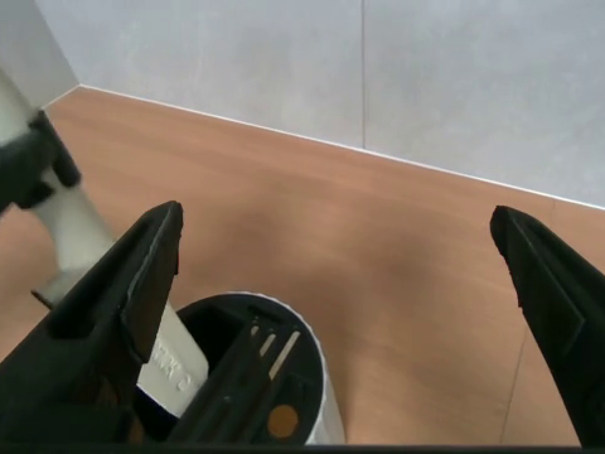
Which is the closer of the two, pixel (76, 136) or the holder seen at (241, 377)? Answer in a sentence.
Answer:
The holder seen at (241, 377) is closer.
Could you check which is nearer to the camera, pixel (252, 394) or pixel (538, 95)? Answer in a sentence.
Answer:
Pixel (252, 394) is closest.
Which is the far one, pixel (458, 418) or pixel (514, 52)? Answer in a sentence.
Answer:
Pixel (514, 52) lies farther out.
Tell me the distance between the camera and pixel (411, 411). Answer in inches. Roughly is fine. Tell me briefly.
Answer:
Looks like 17 inches.
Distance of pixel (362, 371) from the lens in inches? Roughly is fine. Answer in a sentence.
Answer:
It's about 19 inches away.
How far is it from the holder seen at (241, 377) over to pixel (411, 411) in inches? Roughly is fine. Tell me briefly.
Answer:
Somewhere around 10 inches.
